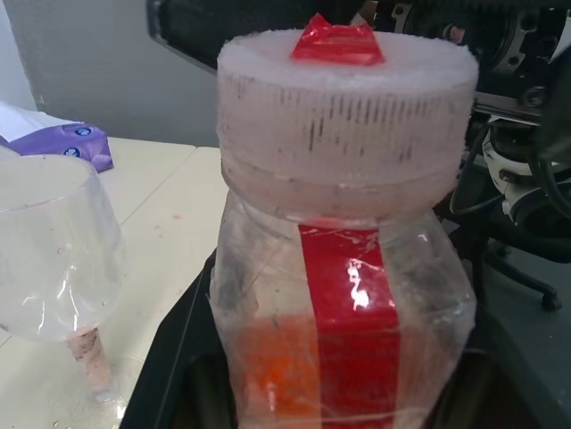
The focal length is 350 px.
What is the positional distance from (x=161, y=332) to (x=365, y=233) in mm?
41

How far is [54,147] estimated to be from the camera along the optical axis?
0.526 m

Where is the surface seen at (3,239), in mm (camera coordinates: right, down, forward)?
(-121, 9, 149)

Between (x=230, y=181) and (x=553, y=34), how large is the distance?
11.0cm

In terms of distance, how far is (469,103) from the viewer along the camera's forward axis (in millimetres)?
61

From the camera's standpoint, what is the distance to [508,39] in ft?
0.358

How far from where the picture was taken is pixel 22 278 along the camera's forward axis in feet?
0.534

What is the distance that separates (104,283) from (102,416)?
4.74 inches

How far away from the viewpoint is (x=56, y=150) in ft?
1.729

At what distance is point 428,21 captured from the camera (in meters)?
0.113

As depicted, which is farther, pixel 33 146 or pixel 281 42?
pixel 33 146

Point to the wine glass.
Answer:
(53, 260)

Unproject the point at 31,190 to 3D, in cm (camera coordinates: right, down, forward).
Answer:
(-12.4, -1.3, 16.9)

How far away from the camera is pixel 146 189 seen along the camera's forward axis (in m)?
0.531

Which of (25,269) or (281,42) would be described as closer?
(281,42)

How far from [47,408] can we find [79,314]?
0.118 m

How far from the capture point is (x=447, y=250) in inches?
2.58

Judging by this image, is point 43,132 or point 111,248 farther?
point 43,132
